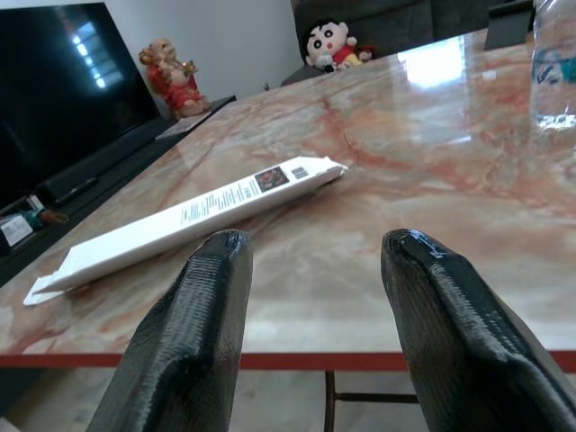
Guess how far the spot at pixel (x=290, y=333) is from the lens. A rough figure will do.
23 cm
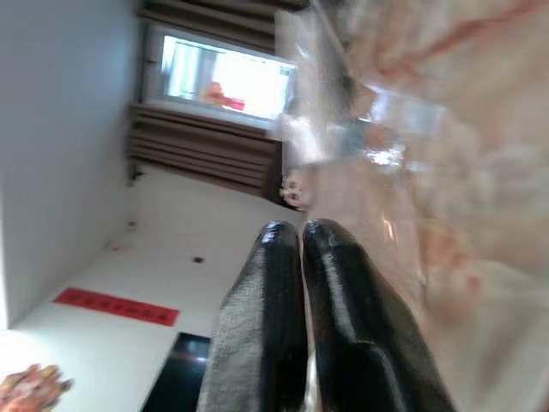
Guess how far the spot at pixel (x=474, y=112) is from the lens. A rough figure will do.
22 cm
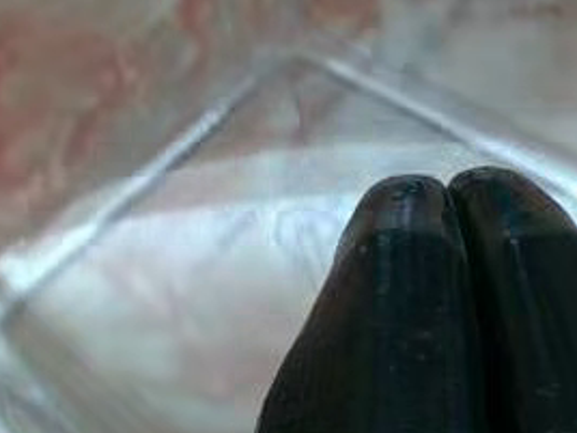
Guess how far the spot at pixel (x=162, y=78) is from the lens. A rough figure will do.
21 cm
